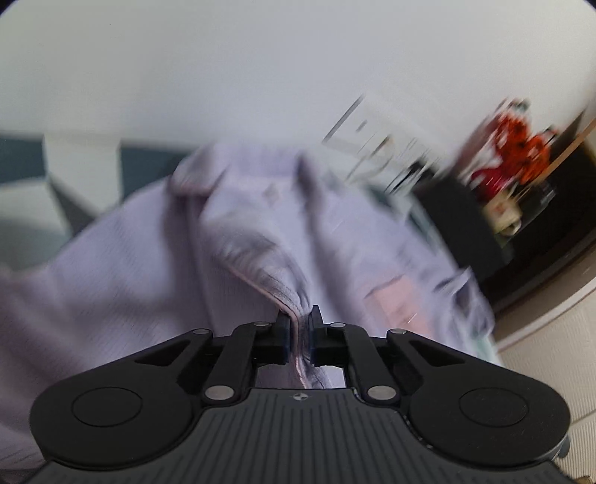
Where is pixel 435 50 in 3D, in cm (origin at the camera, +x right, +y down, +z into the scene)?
(20.7, -30.0, 29.9)

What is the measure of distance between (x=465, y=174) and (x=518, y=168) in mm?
176

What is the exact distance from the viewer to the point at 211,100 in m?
0.27

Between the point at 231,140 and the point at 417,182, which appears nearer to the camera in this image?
the point at 231,140

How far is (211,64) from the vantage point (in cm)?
23.0

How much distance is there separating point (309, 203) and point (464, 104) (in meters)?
0.41

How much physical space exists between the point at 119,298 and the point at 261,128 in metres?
0.27

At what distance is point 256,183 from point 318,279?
0.13 m

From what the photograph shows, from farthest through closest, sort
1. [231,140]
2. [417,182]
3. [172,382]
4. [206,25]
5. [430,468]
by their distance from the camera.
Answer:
[417,182], [231,140], [206,25], [172,382], [430,468]

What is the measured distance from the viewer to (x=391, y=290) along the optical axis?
35.9cm

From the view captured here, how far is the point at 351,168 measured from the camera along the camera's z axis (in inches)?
19.27

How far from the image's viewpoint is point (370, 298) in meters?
0.33

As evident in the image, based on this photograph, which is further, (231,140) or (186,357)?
(231,140)

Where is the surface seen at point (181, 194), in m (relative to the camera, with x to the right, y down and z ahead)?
(-0.109, -0.050, 0.238)

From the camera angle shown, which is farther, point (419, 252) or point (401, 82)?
point (419, 252)

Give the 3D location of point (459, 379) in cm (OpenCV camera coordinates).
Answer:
(4.4, 3.6, 6.1)

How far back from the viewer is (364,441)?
4.6 cm

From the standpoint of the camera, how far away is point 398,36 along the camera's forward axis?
0.875ft

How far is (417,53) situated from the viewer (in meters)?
0.30

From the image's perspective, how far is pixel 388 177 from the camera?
0.57 meters

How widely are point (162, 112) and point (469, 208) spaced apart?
2.173 ft

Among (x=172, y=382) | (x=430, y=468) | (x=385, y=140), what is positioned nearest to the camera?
(x=430, y=468)

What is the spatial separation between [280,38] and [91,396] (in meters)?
0.32
